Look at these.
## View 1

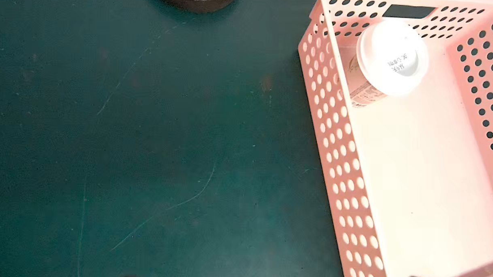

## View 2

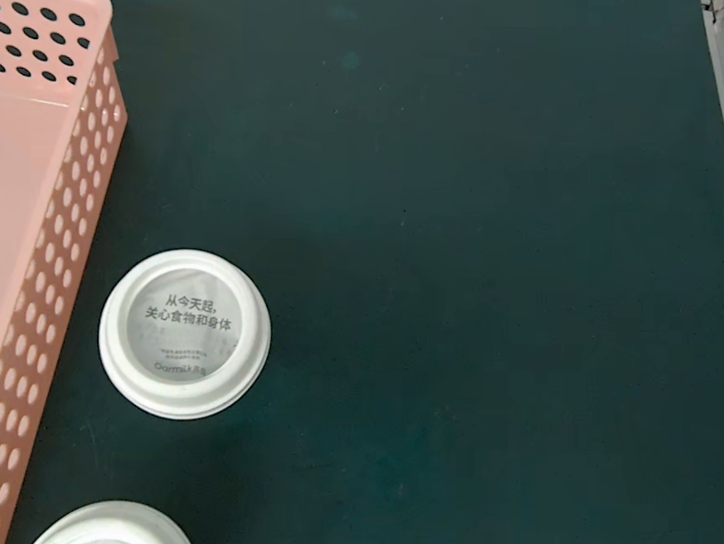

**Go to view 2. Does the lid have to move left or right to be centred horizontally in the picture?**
right

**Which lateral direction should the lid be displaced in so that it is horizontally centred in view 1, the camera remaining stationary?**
left

